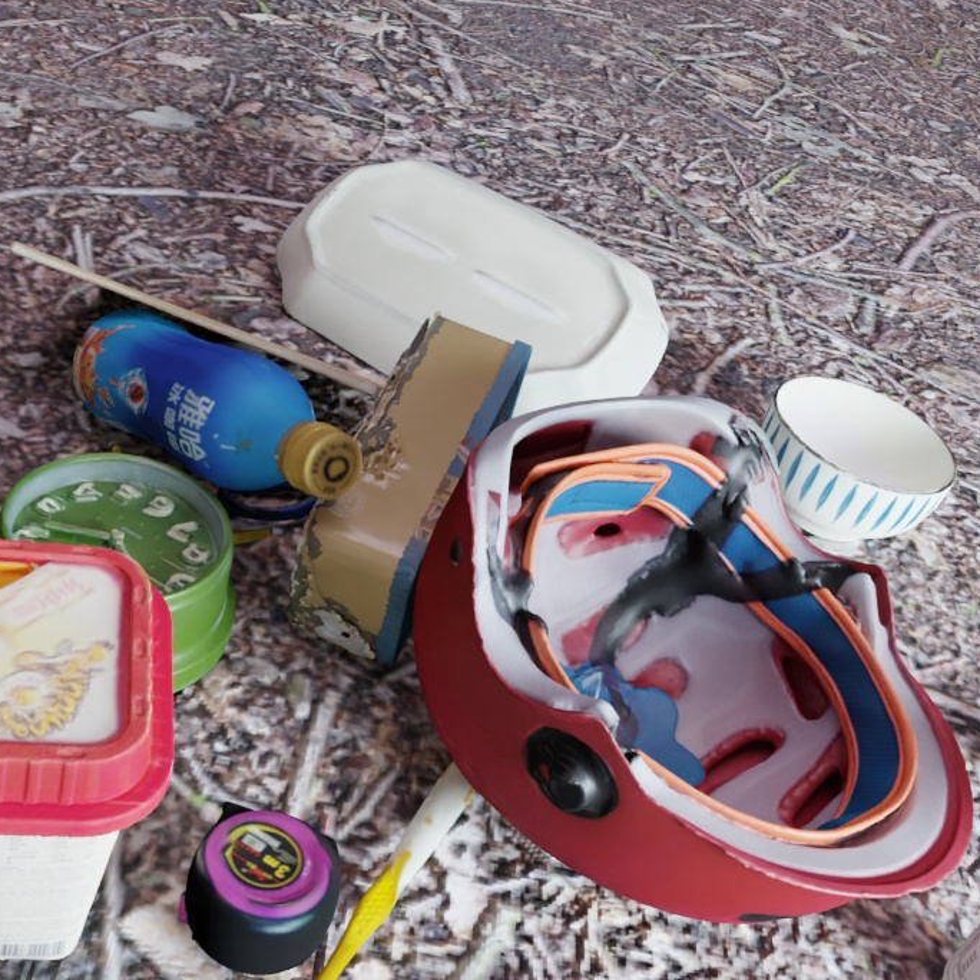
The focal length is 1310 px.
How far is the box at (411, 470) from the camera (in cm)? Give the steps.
Edges: (473, 330), (326, 642)
Real size ≈ 17.1 cm
Apparent size = √((473 - 326)² + (642 - 330)²) = 345 px
Depth = focal length × real size / apparent size = 1310 × 17.1 / 345 = 64.9 cm
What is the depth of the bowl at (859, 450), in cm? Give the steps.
Edges: (775, 460), (954, 460)
Real size ≈ 11.0 cm
Apparent size = 954 - 775 = 179 px
Depth = focal length × real size / apparent size = 1310 × 11.0 / 179 = 80.5 cm
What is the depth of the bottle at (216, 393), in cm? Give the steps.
Edges: (85, 331), (353, 484)
Real size ≈ 14.9 cm
Apparent size = √((353 - 85)² + (484 - 331)²) = 309 px
Depth = focal length × real size / apparent size = 1310 × 14.9 / 309 = 63.2 cm
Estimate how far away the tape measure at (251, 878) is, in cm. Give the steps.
Edges: (261, 810), (261, 975)
Real size ≈ 6.1 cm
Apparent size = 975 - 810 = 165 px
Depth = focal length × real size / apparent size = 1310 × 6.1 / 165 = 48.4 cm
